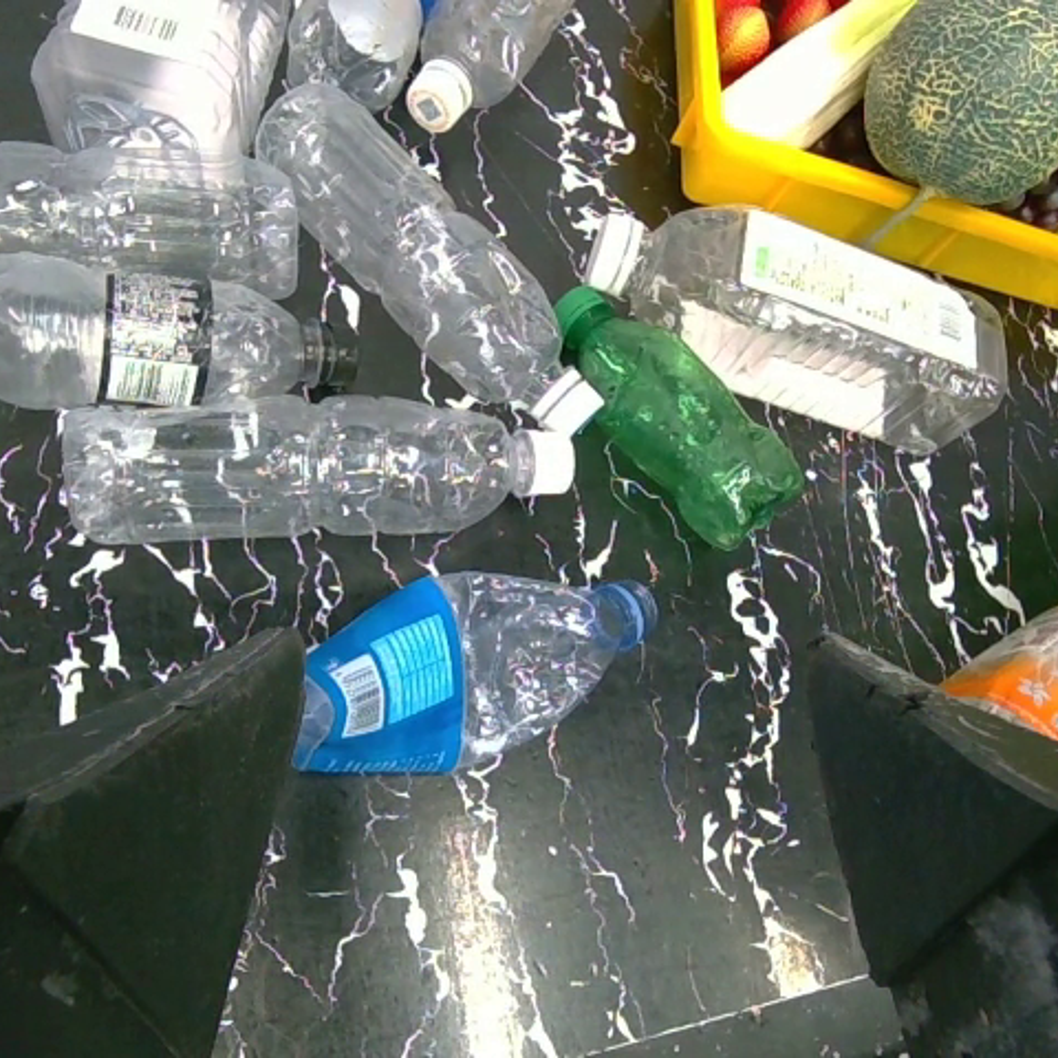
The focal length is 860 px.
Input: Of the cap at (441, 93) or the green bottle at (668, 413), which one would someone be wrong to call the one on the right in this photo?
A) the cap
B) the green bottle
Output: A
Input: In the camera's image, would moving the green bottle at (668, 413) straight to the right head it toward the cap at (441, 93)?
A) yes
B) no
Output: B
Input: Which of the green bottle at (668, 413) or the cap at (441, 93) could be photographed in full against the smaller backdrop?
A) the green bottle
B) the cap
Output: B
